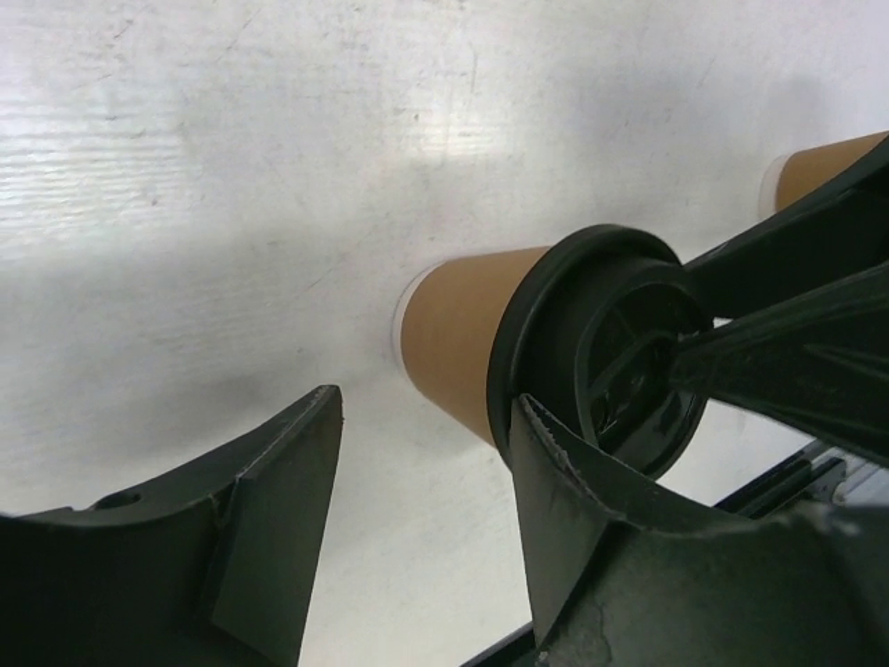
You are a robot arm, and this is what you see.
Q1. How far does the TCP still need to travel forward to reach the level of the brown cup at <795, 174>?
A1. About 0.236 m.

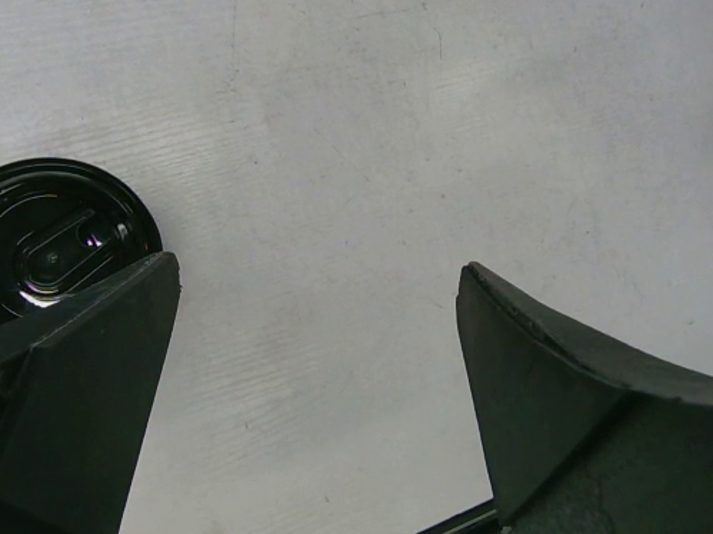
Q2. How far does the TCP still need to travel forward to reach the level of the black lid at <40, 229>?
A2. About 0.068 m.

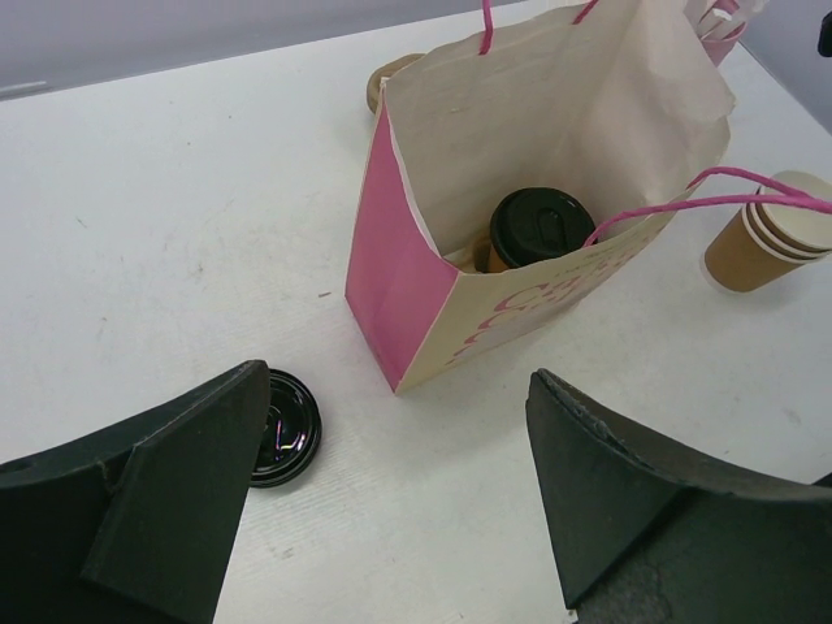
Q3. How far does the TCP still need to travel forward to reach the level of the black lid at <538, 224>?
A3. About 0.242 m.

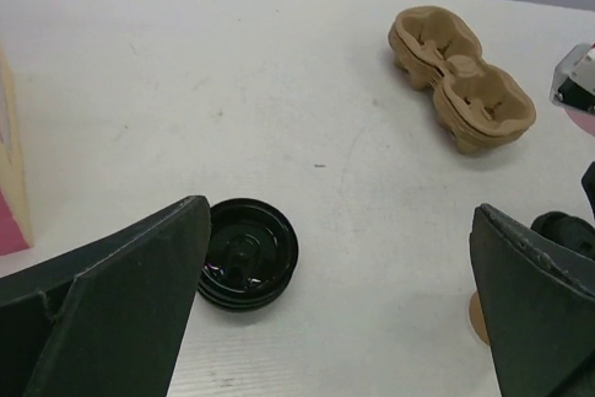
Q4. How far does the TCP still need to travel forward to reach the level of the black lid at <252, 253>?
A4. About 0.112 m.

